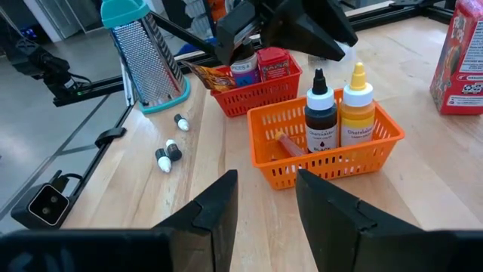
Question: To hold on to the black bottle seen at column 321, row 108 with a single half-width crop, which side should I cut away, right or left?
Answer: left

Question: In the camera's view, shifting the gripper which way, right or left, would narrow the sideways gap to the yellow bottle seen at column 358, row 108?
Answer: right

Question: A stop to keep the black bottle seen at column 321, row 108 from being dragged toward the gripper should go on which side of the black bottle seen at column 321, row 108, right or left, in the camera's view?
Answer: left

